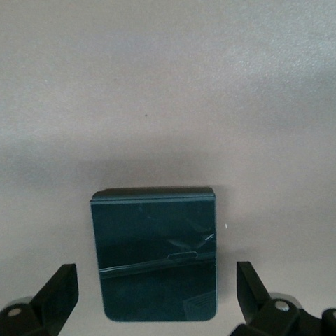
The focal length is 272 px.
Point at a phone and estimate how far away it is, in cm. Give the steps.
Position in the image: (153, 254)
Edge pixels: (96, 255), (215, 253)
Apparent span = sqrt((215 - 96)**2 + (255 - 253)**2) = 119 px
Physical span ~ 6.9 cm
Distance = focal length * physical span / apparent span = 272 * 6.9 / 119 = 15.8 cm
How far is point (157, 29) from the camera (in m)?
0.146
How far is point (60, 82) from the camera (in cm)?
15.5
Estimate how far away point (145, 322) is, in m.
0.188
